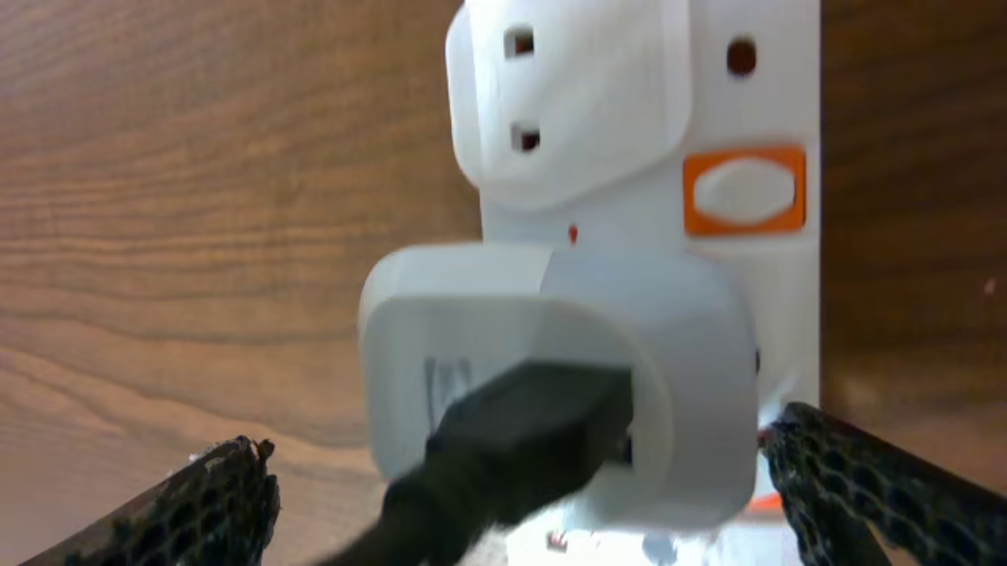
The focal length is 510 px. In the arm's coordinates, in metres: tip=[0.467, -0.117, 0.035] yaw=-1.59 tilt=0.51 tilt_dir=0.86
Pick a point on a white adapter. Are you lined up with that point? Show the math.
White adapter: pixel (474, 307)
Going straight down, the gripper lands at: (568, 392)
Gap right in the image: about 0.001 m
Gap up in the image: about 0.032 m
Image right, in the arm's axes = (cos(yaw), sin(yaw)) = (cos(-1.59), sin(-1.59)) = (-0.019, -1.000)
Image up, in the arm's axes = (-sin(yaw), cos(yaw)) = (1.000, -0.019)
Move = gap right * image right + gap up * image up = 0.001 * (-0.019, -1.000) + 0.032 * (1.000, -0.019) = (0.032, -0.002) m
New position = tip + move = (0.467, -0.117) + (0.032, -0.002) = (0.499, -0.119) m
Length of the move = sqrt(0.032^2 + (-0.002)^2) = 0.032 m
Lined up (within 0.02 m)? 0.032 >= 0.02, so no
